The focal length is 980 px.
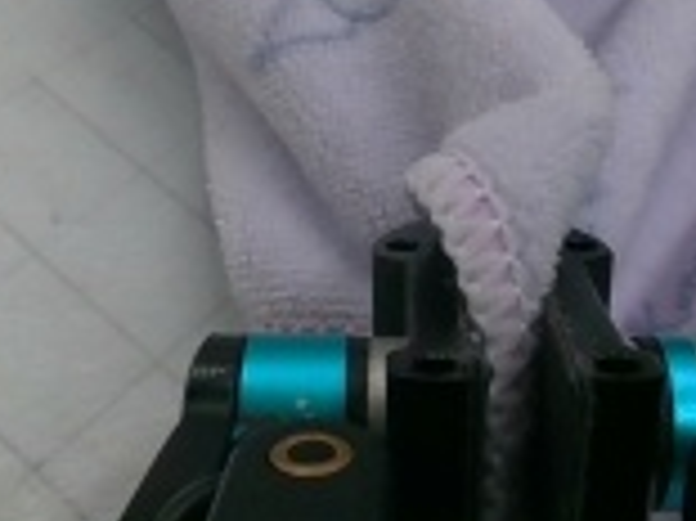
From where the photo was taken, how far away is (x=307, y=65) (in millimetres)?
121

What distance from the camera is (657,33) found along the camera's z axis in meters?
0.152

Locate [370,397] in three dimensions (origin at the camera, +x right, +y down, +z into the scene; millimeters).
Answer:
(2, 12, 85)

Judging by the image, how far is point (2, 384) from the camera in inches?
4.85

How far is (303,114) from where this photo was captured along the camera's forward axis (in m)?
0.117

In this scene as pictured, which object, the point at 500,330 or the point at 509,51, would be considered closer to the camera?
the point at 500,330

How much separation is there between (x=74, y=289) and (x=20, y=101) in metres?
0.034

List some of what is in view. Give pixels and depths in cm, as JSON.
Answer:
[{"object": "stitched hem", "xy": [469, 213], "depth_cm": 9.7}]

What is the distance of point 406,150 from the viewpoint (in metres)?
0.116

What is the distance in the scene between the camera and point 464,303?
0.309 ft

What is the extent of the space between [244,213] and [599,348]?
5.0 centimetres

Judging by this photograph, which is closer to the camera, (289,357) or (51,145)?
(289,357)

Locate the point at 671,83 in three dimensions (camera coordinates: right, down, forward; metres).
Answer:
(0.049, -0.027, 0.146)

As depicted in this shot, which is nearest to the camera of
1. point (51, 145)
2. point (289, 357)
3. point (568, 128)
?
point (289, 357)

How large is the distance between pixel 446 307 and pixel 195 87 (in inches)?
2.89

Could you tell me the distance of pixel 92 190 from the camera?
5.51 inches

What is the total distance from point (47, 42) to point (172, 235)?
4.4 centimetres

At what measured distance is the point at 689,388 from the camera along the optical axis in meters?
0.082
